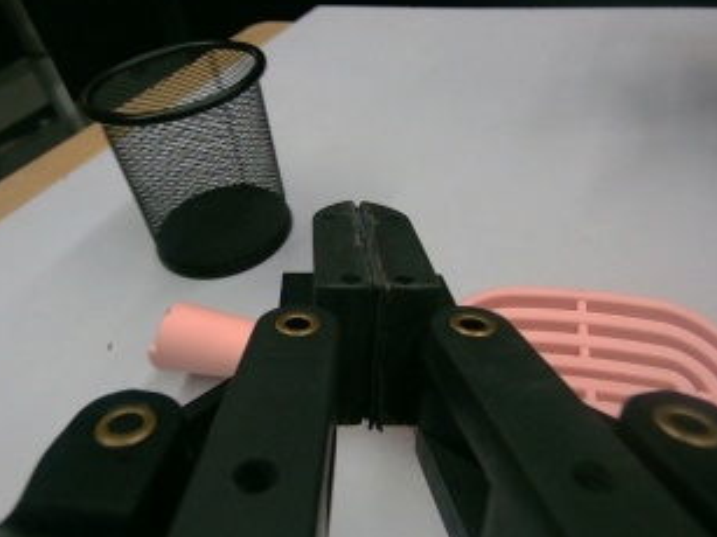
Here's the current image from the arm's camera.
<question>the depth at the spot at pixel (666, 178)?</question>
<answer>approx. 308 mm</answer>
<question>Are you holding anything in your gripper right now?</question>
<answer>No, my gripper's jaws are closed together with nothing visible between them.</answer>
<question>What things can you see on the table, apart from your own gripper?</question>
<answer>A black mesh cup and a pink slotted object with a handle, like a vented hairbrush</answer>
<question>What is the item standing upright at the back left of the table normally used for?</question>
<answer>Holding pens and pencils</answer>
